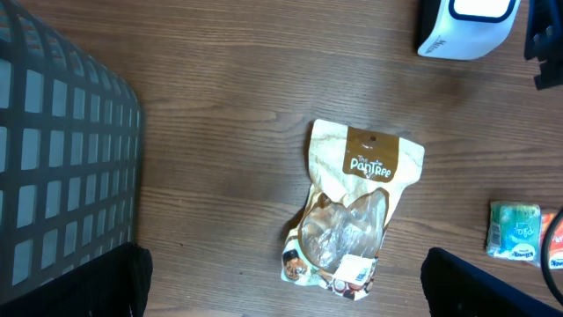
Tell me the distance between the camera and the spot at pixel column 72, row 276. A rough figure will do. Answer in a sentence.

The spot at pixel column 72, row 276 appears at a camera distance of 68 mm.

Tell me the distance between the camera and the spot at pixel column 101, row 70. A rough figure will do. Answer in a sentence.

The spot at pixel column 101, row 70 appears at a camera distance of 273 mm.

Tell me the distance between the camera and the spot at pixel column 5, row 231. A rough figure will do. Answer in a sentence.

The spot at pixel column 5, row 231 appears at a camera distance of 169 mm.

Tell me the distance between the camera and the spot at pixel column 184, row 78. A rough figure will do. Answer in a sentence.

The spot at pixel column 184, row 78 appears at a camera distance of 390 mm.

